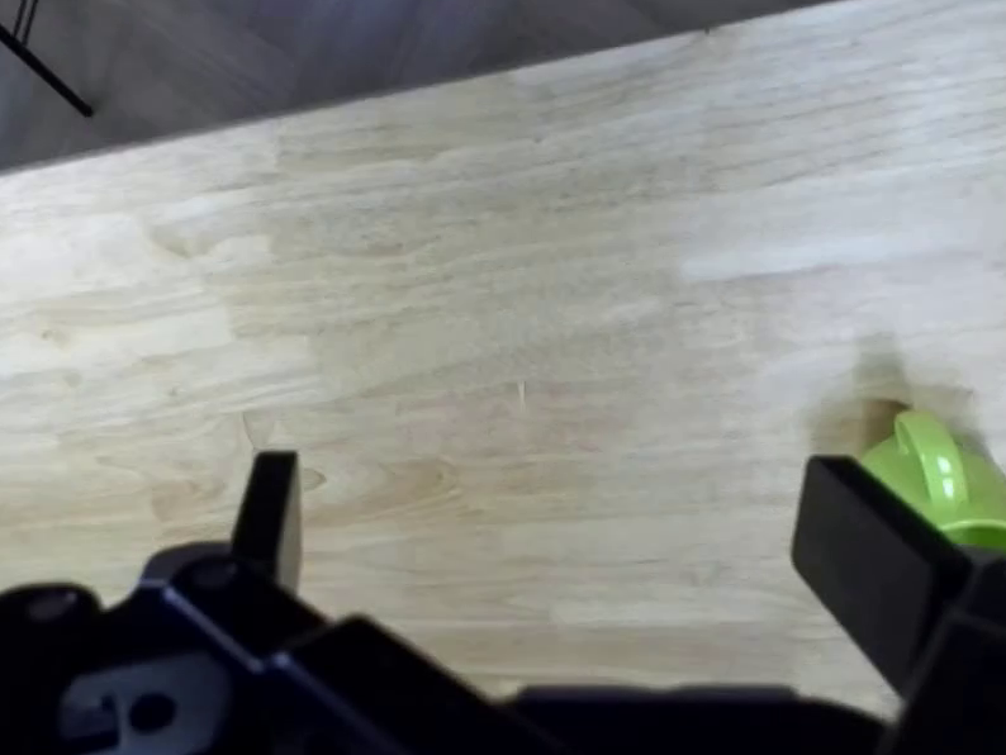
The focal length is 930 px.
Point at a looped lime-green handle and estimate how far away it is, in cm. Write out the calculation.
Position in the image: (924, 436)
Edge pixels: (907, 410), (962, 504)
Span in the image = √((962 − 907)² + (504 − 410)²) = 109 px
True span ≈ 5.5 cm
Depth = focal length × true span / span in the image = 930 × 5.5 / 109 = 46.9 cm
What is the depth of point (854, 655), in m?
0.632
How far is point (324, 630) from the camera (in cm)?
9.8
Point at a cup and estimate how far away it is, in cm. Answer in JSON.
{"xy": [947, 480], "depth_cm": 47.6}
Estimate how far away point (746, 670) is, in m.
0.656
